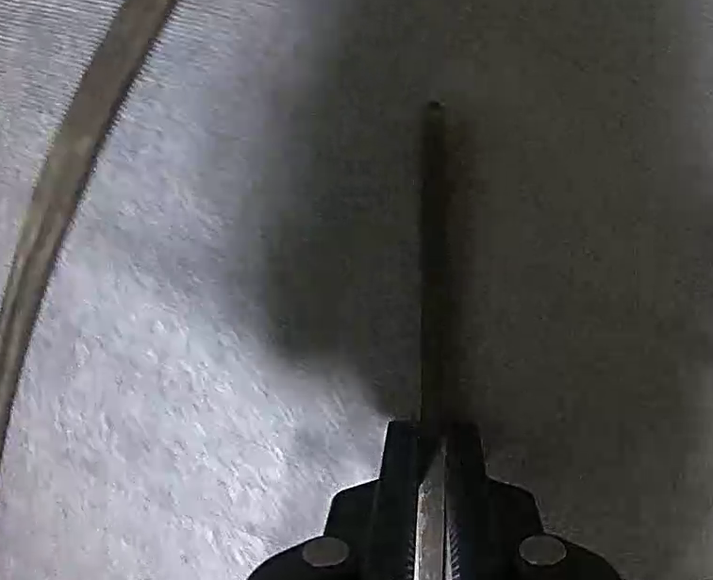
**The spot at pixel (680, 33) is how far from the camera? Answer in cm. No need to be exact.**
I'd estimate 11 cm.

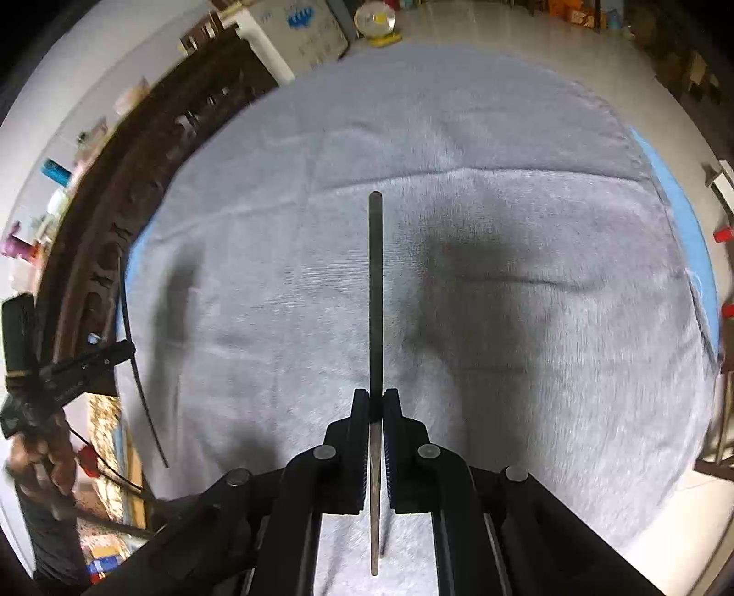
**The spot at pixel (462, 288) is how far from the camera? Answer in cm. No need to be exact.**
I'd estimate 24 cm.

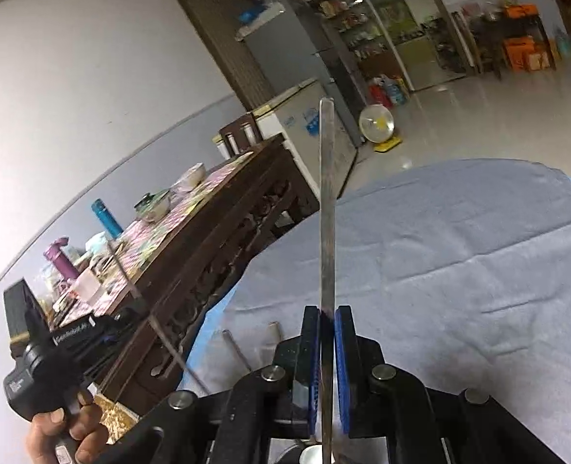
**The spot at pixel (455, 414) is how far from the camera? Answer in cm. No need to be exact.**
I'd estimate 6 cm.

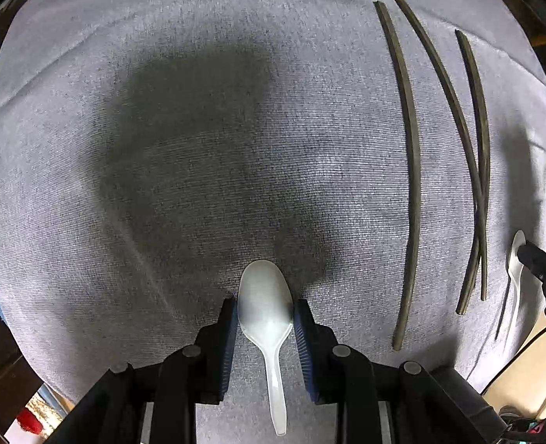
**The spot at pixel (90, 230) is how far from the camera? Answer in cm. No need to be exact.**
I'd estimate 8 cm.

